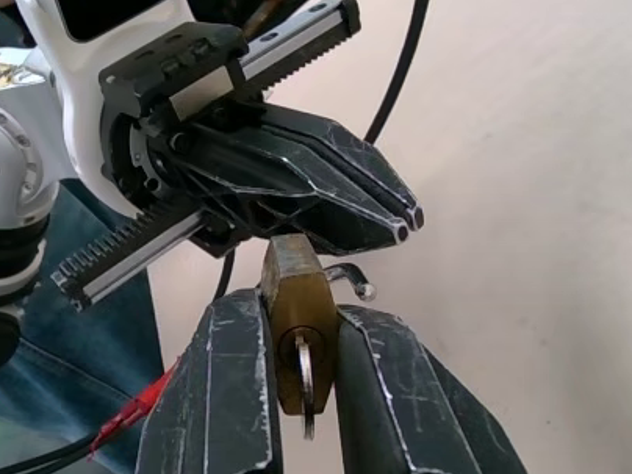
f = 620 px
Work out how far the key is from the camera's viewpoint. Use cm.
8.9 centimetres.
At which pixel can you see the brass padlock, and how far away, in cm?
(296, 304), 8.9 centimetres
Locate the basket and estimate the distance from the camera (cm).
Not visible.
